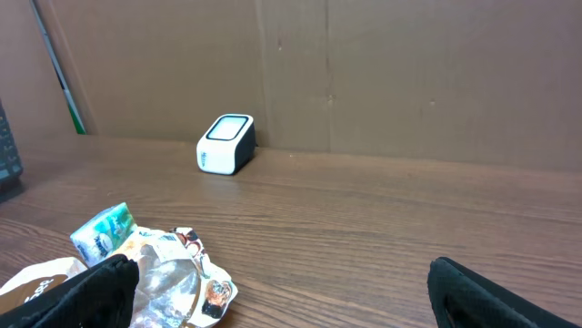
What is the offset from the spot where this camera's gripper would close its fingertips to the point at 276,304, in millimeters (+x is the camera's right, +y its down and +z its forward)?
(-12, 112, 211)

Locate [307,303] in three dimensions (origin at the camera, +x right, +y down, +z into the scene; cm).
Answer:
(2.0, 14.6, 30.4)

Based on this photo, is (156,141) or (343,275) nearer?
(343,275)

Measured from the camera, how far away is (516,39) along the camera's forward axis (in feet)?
1.521

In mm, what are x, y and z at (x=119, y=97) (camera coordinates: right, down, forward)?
(-488, -187, 847)

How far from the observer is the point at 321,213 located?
0.446 meters

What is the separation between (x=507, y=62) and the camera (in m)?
0.479

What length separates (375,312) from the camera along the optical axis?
0.948 ft

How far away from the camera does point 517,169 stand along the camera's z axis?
1.737 feet

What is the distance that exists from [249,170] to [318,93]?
8.47 inches

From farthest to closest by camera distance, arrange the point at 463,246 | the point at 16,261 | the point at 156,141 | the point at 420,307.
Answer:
the point at 156,141, the point at 16,261, the point at 463,246, the point at 420,307

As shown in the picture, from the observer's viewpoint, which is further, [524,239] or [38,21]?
[38,21]

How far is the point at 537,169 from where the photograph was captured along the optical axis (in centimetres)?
52.4

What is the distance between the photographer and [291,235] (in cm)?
40.6

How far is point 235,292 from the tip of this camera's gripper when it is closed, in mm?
225

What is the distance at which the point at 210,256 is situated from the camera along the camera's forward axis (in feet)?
1.244

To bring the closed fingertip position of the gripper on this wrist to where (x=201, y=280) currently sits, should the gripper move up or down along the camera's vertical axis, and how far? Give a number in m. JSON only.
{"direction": "down", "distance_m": 0.084}

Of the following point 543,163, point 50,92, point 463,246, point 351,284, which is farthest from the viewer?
point 50,92

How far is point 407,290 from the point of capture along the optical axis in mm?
310

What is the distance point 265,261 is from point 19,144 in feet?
3.107

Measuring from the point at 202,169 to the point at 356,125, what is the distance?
1.084 ft

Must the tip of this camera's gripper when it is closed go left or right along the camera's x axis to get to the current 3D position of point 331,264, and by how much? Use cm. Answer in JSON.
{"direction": "right", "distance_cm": 5.1}

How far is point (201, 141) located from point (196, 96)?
19.7 centimetres

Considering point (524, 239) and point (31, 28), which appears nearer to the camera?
point (524, 239)

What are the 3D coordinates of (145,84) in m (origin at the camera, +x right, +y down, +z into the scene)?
(-0.381, -0.210, 0.785)

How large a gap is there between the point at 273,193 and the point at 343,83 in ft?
0.864

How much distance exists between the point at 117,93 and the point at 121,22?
0.199 m
